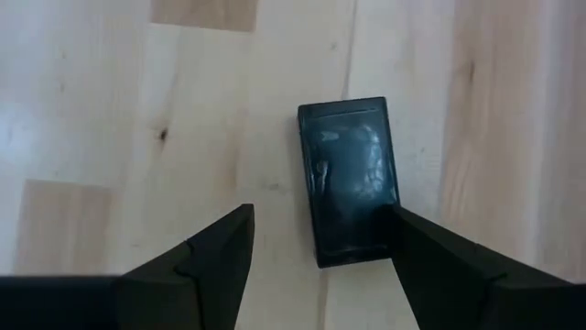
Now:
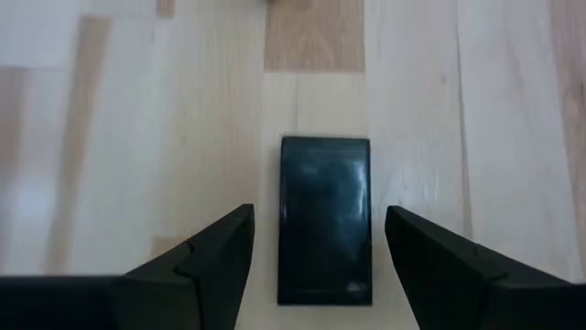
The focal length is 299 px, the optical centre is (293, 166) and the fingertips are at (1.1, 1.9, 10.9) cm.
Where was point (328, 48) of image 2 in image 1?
[219, 2]
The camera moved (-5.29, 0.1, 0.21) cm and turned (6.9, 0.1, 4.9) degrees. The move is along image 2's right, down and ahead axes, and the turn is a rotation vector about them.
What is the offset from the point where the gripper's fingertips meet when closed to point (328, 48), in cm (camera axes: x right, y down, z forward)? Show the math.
Same point in image 1: (219, 2)
Lens distortion: small
With the camera's turn undone = (219, 2) rotated by (-6.9, -0.1, -4.9) degrees = (211, 52)
Parallax in x = 211 − 328 = -117 px
Pixels from centre = 211 − 293 = -82 px
Depth = (focal length × move right − pixels from centre × move ahead) ÷ parallax = (299 × (-5.29) − (-82) × 0.21) ÷ (-117) = (-1581.71 − (-17.22)) ÷ (-117) = -1564.49 ÷ (-117) = 13.4 cm
Right of the camera = (x − centre x) × depth ÷ focal length = (328 − 293) × 13.4 ÷ 299 = 1.6 cm
Down from the camera = (y − centre y) × depth ÷ focal length = (48 − 166) × 13.4 ÷ 299 = -5.3 cm
Offset = (right, down, depth) − fingertips = (1.6, -5.3, 13.4) − (1.1, 1.9, 10.9) = (0.5, -7.2, 2.5) cm
Would closing now pinch that exact spot? no
